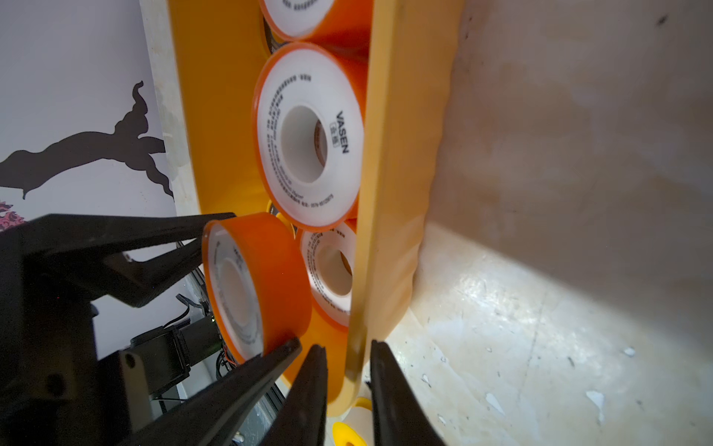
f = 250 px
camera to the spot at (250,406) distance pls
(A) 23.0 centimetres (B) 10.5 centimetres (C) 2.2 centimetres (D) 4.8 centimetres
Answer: B
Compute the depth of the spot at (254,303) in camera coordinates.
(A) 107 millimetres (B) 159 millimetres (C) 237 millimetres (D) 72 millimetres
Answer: A
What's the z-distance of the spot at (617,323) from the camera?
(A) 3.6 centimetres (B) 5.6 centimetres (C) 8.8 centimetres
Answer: C
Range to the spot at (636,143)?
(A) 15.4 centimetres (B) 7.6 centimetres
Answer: B
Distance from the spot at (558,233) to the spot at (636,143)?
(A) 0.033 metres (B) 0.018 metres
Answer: A
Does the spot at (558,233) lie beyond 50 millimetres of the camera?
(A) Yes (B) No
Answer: A
